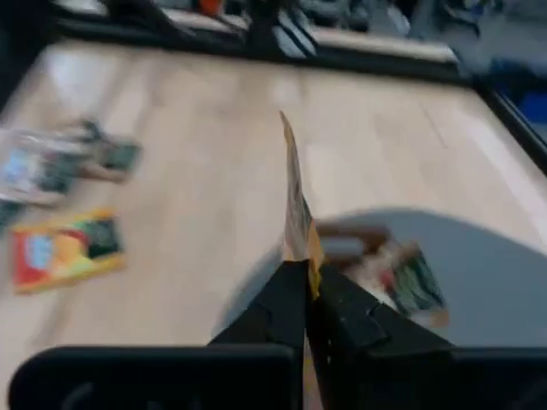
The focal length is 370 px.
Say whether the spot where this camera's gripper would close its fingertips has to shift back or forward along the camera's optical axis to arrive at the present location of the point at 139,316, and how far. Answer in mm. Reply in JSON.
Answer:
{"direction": "forward", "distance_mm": 149}

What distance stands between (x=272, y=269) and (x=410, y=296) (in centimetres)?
11.3

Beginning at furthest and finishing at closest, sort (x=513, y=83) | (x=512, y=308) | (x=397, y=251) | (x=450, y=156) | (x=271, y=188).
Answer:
(x=513, y=83), (x=450, y=156), (x=271, y=188), (x=512, y=308), (x=397, y=251)

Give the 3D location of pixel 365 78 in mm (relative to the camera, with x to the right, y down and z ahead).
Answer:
(146, -202, 590)

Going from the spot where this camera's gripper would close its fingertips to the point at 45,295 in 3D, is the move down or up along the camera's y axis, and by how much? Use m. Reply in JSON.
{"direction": "down", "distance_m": 0.046}

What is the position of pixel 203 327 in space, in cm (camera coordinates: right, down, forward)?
(-5.0, 8.6, 25.9)

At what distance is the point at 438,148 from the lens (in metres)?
0.469

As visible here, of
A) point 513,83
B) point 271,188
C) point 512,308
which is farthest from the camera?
point 513,83

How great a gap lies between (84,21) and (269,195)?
43.4cm

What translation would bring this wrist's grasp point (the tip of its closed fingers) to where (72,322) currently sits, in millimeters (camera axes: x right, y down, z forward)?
(-146, 62, 138)

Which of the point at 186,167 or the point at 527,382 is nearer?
the point at 527,382

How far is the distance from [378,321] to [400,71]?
0.610m

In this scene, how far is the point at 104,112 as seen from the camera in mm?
426

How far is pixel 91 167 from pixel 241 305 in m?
0.203

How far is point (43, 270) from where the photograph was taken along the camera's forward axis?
0.887 feet

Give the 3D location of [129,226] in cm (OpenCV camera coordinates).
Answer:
(-12.4, 1.8, 31.3)

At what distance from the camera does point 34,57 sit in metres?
0.230

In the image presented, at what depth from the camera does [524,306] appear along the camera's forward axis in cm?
30.8

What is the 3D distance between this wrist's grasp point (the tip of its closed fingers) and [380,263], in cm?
16.1

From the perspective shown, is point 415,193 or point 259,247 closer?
point 259,247

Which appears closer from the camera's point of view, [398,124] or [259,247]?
[259,247]

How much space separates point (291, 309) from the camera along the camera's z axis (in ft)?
0.238

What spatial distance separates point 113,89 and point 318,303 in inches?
18.41

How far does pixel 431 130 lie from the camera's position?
0.500m

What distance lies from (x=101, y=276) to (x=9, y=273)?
2.57 inches

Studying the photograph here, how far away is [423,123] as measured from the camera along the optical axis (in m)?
0.512

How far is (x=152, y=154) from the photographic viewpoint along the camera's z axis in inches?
15.17
